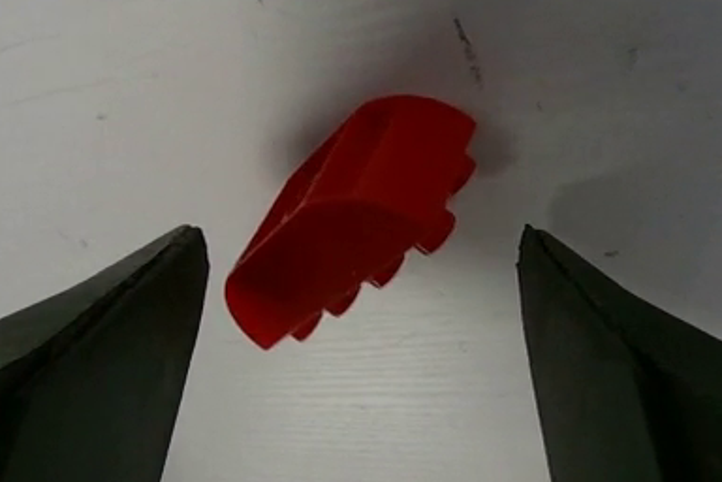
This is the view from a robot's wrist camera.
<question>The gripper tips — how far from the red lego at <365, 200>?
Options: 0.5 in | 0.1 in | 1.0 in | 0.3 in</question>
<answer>1.0 in</answer>
